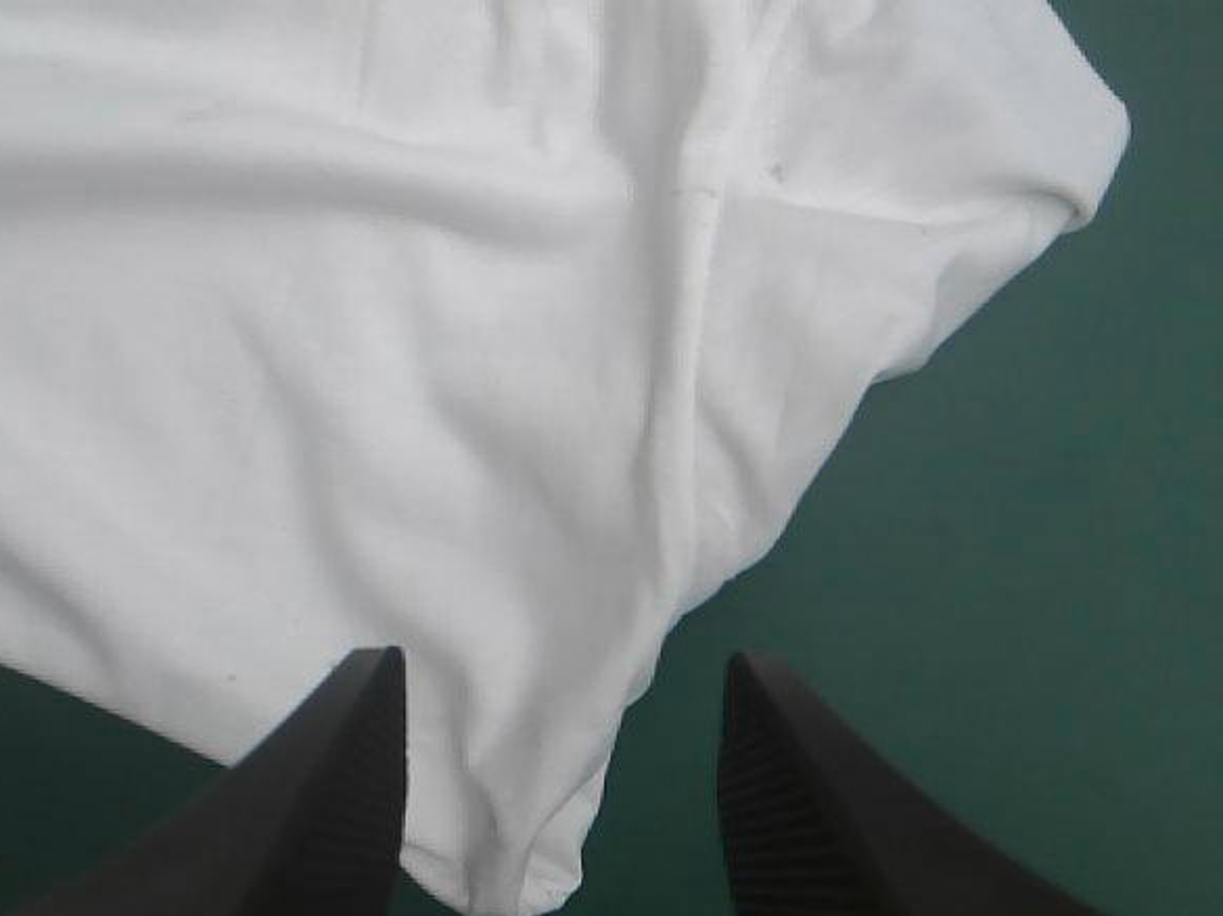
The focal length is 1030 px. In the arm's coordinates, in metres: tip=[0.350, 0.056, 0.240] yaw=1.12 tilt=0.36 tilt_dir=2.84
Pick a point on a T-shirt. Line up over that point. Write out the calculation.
T-shirt: at (513, 837)
Spot straight below the gripper: (585, 570)
Offset right in the image ≈ -0.017 m
Offset up in the image ≈ -0.067 m
Image right, in the arm's axes = (cos(yaw), sin(yaw)) = (cos(1.12), sin(1.12)) = (0.436, 0.900)
Image up, in the arm's axes = (-sin(yaw), cos(yaw)) = (-0.900, 0.436)
Move = offset right · image right + offset up · image up = -0.017 · (0.436, 0.900) + (-0.067) · (-0.900, 0.436) = (0.053, -0.045) m
New position = tip + move = (0.350, 0.056) + (0.053, -0.045) = (0.403, 0.011) m
Distance to move = √(0.053² + (-0.045)²) = 0.070 m
Lined up before moving (within 0.02 m)? 0.070 ≥ 0.02, so no
